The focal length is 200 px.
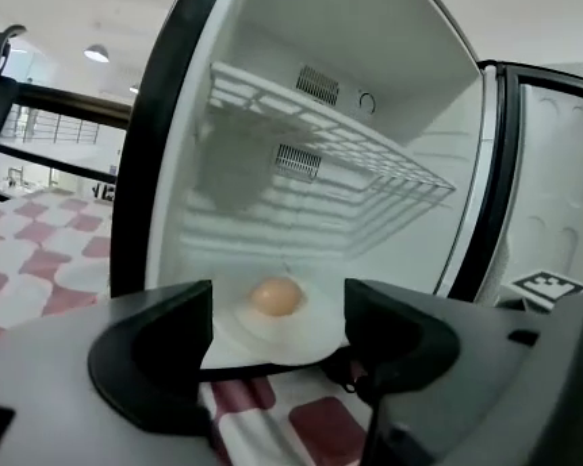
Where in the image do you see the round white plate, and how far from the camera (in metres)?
[277,331], 0.210 metres

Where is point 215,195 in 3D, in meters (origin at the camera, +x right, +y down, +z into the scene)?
(-0.116, -0.055, 0.296)

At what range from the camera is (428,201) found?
0.306m

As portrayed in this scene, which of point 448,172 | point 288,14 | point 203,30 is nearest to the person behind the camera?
point 203,30

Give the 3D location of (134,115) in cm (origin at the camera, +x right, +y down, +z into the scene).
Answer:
(-7.6, -5.3, 7.1)

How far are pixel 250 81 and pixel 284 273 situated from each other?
0.886 feet

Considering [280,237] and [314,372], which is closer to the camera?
[314,372]

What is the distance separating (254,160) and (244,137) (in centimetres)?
4.0

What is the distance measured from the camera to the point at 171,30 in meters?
0.059

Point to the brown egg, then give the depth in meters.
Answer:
(275, 295), 0.218 meters

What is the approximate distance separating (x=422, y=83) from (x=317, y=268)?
390 mm

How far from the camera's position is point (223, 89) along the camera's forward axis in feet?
0.384

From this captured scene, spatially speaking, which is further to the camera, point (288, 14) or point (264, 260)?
point (264, 260)

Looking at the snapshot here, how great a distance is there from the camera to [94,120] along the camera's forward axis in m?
0.383

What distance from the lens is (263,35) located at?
8.85 inches

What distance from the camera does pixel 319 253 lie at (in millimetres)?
431

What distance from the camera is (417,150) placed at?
31.6 cm

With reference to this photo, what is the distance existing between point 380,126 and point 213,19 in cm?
40.2

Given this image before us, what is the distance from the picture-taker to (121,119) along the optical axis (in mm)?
417
